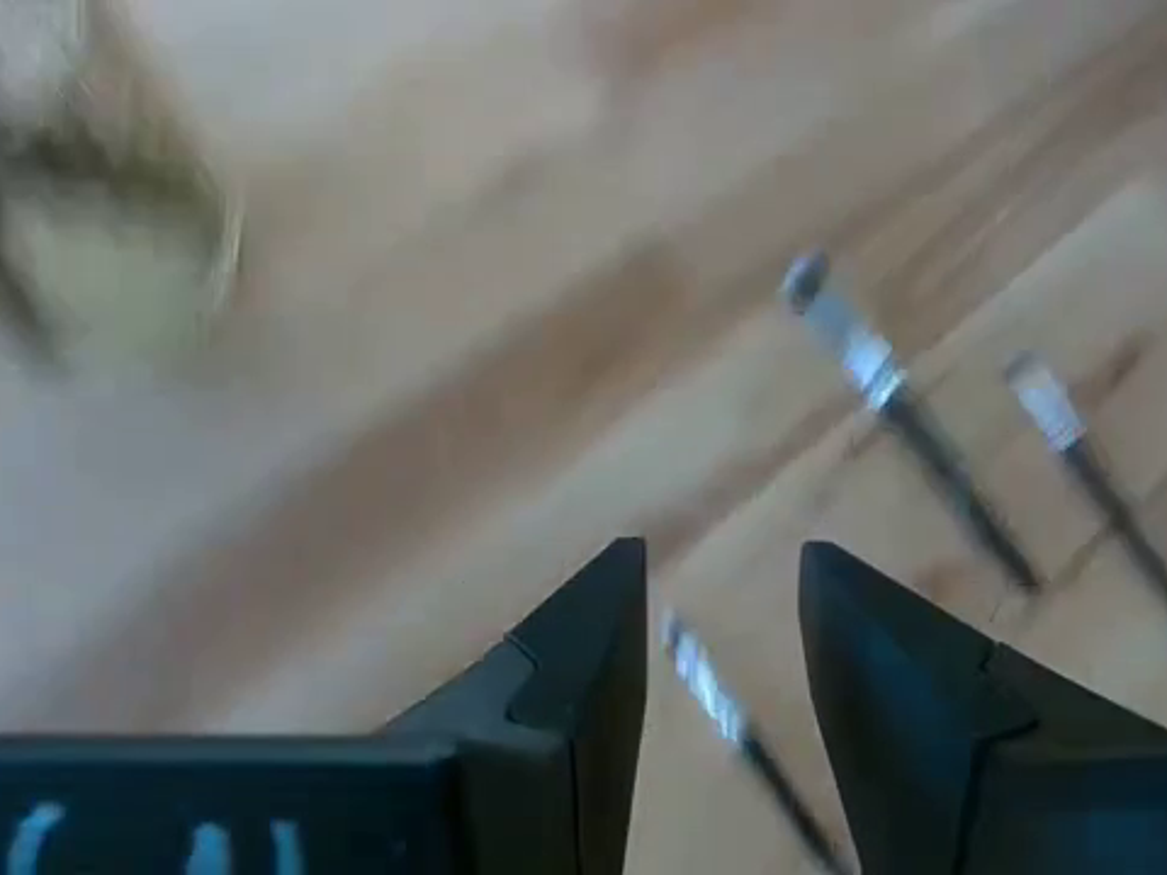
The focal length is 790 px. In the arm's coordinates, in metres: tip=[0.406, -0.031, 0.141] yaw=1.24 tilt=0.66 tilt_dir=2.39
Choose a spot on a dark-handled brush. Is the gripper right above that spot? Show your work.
Dark-handled brush: pixel (866, 356)
Going straight down, the gripper lands at: (565, 612)
Error right in the image ≈ 0.100 m
Error up in the image ≈ 0.087 m
Image right, in the arm's axes = (cos(yaw), sin(yaw)) = (cos(1.24), sin(1.24)) = (0.325, 0.946)
Image up, in the arm's axes = (-sin(yaw), cos(yaw)) = (-0.946, 0.325)
Move = error right * image right + error up * image up = 0.100 * (0.325, 0.946) + 0.087 * (-0.946, 0.325) = (-0.050, 0.123) m
New position = tip + move = (0.406, -0.031) + (-0.050, 0.123) = (0.356, 0.092) m
Length of the move = sqrt((-0.050)^2 + 0.123^2) = 0.133 m
Lined up (within 0.02 m)? 0.133 >= 0.02, so no
